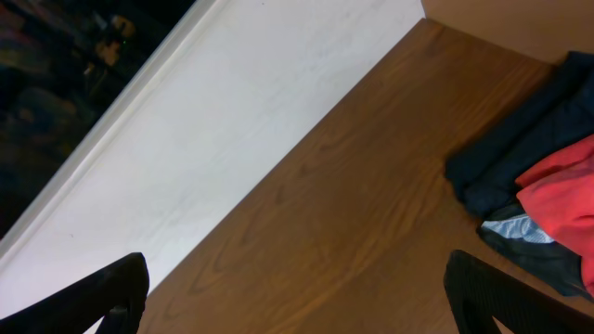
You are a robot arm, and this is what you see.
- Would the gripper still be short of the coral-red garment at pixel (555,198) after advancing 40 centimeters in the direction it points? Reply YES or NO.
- NO
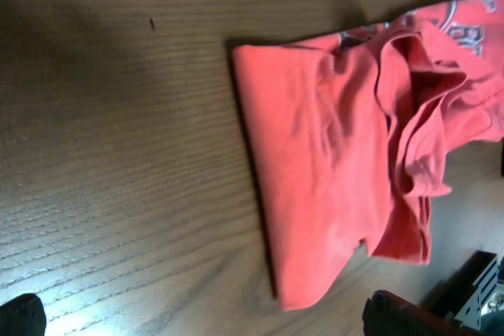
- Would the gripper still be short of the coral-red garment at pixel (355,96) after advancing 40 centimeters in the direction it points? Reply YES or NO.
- NO
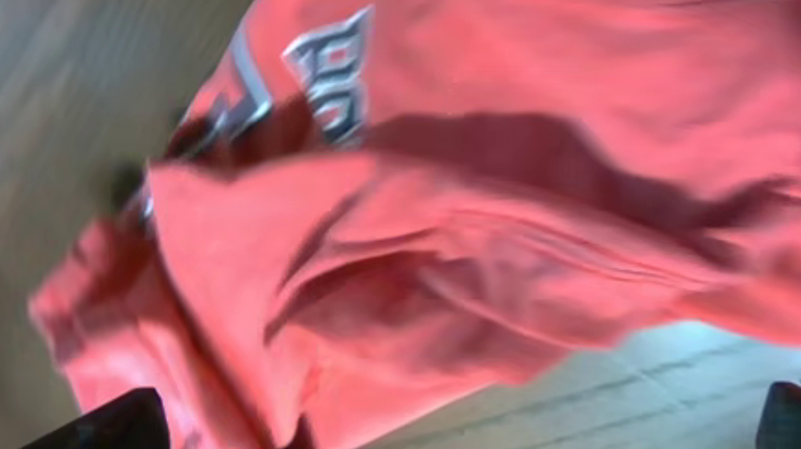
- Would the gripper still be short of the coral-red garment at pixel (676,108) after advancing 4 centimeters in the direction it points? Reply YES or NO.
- YES
